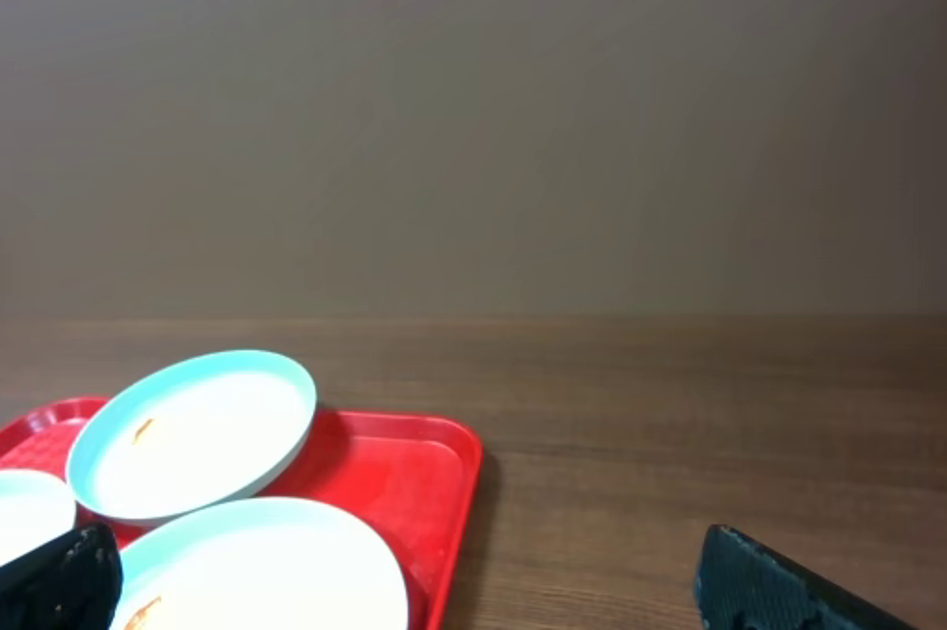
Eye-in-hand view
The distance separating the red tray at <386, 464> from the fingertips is 32.3 centimetres.
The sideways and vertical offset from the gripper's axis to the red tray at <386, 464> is 1.7 centimetres left and 18.3 centimetres down.
